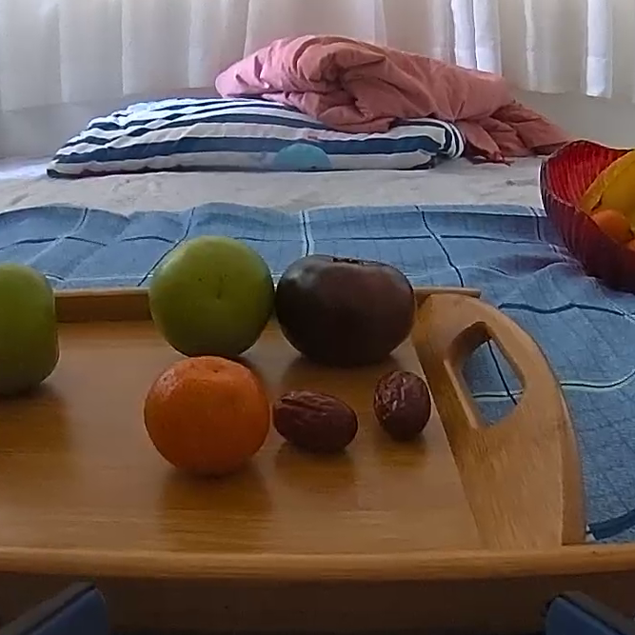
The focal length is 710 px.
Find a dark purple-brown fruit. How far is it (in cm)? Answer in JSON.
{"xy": [346, 313], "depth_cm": 30.8}
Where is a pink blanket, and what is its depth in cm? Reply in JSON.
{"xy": [350, 86], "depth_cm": 109.0}
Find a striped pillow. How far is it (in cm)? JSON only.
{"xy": [187, 133], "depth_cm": 110.2}
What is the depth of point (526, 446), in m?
0.22
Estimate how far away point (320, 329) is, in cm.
31.2
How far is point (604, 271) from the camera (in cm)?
49.2
